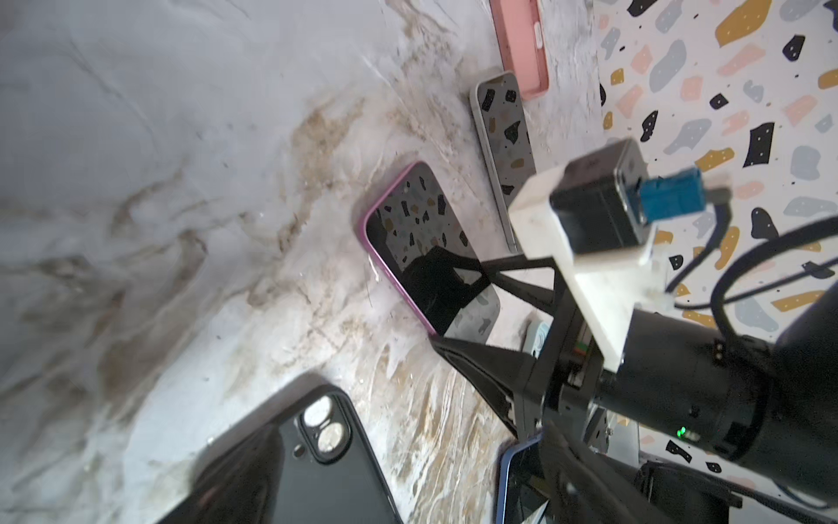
The black case at pixel x=308, y=463 is the target. Does the silver phone at pixel x=503, y=145 need to go farther from the camera or closer to it to reach it? Answer with one word.
Closer.

Are my jaws positioned on the right of the silver phone at pixel x=503, y=145?
No.

Can you say whether moving the gripper left would take it away from the black case at pixel x=308, y=463?
No.

With this view, which vertical direction should the gripper go to line up with the purple-rimmed phone at pixel x=421, y=227?
Up.

